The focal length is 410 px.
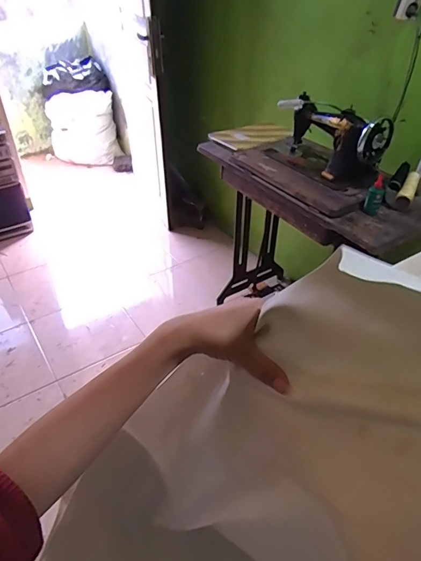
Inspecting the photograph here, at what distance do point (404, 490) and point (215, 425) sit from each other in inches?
7.76

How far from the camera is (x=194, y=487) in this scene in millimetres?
515

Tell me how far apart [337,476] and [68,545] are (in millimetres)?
406

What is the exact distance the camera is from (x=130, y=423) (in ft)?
1.93

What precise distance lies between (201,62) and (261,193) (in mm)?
836

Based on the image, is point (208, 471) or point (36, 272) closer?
point (208, 471)

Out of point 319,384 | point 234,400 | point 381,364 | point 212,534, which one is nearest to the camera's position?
point 381,364

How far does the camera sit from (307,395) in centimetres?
36.8

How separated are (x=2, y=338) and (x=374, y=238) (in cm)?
152.3

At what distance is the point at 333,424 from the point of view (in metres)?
0.35

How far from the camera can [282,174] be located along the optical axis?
1.29 metres

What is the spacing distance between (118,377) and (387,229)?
0.95m

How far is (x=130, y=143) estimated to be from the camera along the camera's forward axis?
275.3cm

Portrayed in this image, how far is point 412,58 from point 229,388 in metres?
1.18

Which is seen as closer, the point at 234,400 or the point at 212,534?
the point at 234,400

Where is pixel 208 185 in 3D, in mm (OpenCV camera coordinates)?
(-13, -516, 2231)

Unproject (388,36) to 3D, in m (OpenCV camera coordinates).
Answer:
(0.519, -0.713, 1.201)

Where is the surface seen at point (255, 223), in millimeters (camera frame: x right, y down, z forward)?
(190, -242, 1744)

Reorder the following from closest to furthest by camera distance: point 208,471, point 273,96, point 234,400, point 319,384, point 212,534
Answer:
point 319,384, point 234,400, point 208,471, point 212,534, point 273,96

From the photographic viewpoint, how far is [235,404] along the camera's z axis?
1.378 feet

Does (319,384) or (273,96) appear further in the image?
(273,96)

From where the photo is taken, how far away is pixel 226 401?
1.411 ft

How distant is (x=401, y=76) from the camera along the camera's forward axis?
1210 millimetres
